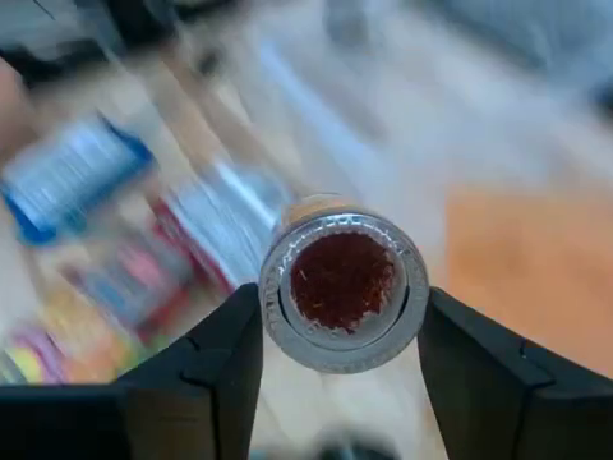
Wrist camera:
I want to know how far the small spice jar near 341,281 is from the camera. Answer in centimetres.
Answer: 10.3 cm.
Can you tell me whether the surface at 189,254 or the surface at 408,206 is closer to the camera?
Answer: The surface at 189,254.
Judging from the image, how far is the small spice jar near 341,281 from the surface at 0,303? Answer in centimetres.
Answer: 41.1 cm.
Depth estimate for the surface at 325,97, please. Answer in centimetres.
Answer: 51.2 cm.
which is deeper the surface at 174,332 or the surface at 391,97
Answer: The surface at 391,97.
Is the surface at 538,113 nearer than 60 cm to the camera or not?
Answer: Yes.
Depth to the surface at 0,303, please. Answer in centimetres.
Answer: 38.4 cm.
